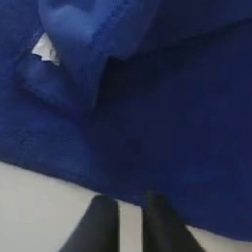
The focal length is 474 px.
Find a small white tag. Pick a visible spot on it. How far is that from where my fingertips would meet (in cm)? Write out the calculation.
Where the fingertips would meet: pixel (130, 228), depth: about 12.0 cm
Small white tag: pixel (44, 49), depth: about 32.1 cm
Forward = object depth - fingertip depth = 32.1 - 12.0 = 20.1 cm
Right of the fingertips: about -5.5 cm
Down from the fingertips: about -6.7 cm
Distance = sqrt(forward^2 + right^2 + down^2) = sqrt(20.1^2 + (-5.5)^2 + (-6.7)^2) = 21.9 cm
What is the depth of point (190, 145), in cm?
30.5
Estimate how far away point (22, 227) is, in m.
0.271
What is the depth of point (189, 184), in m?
0.292
